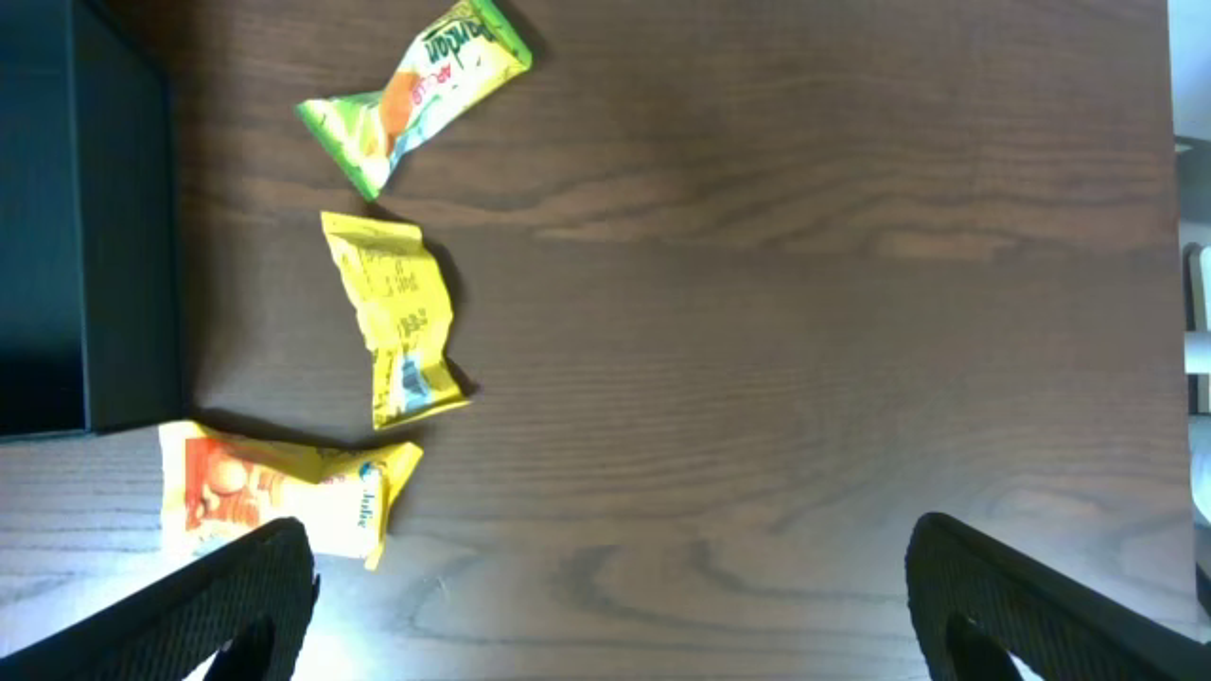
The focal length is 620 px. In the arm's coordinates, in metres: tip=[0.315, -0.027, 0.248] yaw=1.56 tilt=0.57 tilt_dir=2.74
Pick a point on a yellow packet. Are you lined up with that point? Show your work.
Yellow packet: pixel (241, 481)
Going straight down, the gripper lands at: (492, 441)
Offset right in the image ≈ -0.118 m
Offset up in the image ≈ -0.015 m
Image right, in the arm's axes = (cos(yaw), sin(yaw)) = (cos(1.56), sin(1.56)) = (0.011, 1.000)
Image up, in the arm's axes = (-sin(yaw), cos(yaw)) = (-1.000, 0.011)
Move = offset right * image right + offset up * image up = -0.118 * (0.011, 1.000) + (-0.015) * (-1.000, 0.011) = (0.014, -0.118) m
Goal = tip + move = (0.315, -0.027) + (0.014, -0.118) = (0.329, -0.145) m
Length of the move = sqrt(0.014^2 + (-0.118)^2) = 0.119 m
Lined up (within 0.02 m)? 0.119 >= 0.02, so no
